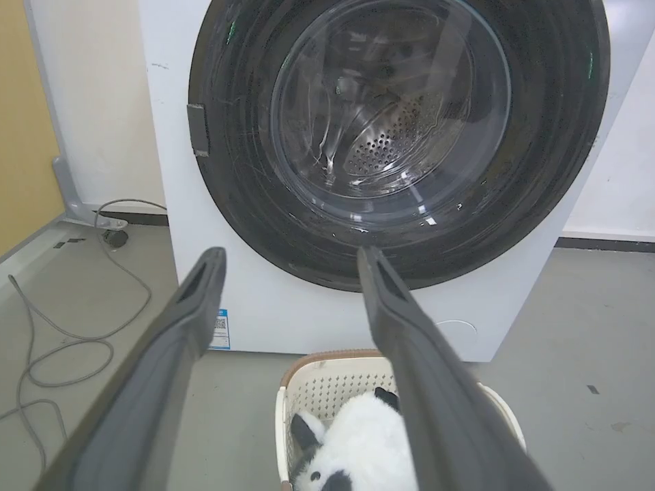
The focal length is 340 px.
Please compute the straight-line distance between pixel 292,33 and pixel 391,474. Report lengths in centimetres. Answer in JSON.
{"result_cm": 54.1}
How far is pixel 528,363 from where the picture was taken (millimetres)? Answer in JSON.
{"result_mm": 750}
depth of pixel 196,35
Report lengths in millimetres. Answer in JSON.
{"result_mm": 363}
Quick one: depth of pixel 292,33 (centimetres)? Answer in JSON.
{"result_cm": 37.1}
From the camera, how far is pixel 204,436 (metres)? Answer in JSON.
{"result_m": 0.542}
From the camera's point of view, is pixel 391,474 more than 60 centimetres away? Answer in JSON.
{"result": false}
